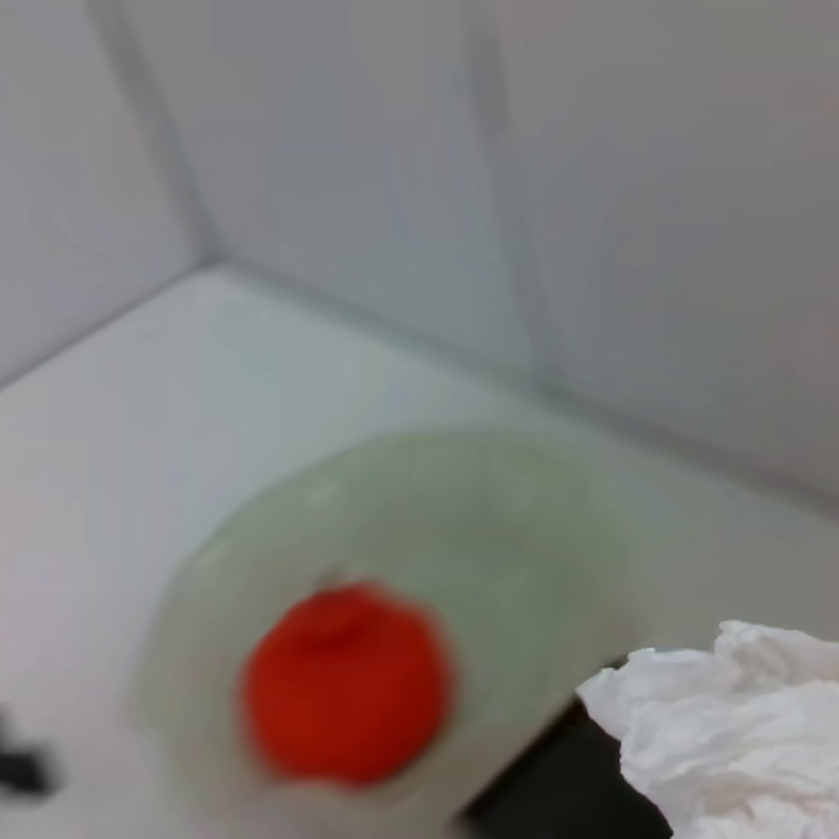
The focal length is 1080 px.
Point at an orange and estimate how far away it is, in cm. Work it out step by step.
Pixel: (343, 682)
Opposite edges: (246, 669), (447, 697)
Size in pixels = sqrt((447 - 246)**2 + (697 - 669)**2) = 203 px
Real size ~ 8.5 cm
Distance from the camera = focal length * real size / size in pixels = 1080 * 8.5 / 203 = 45.2 cm
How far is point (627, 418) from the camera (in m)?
0.62
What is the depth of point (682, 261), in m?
0.52
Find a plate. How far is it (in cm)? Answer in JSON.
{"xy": [506, 518], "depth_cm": 54.6}
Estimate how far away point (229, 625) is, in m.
0.50
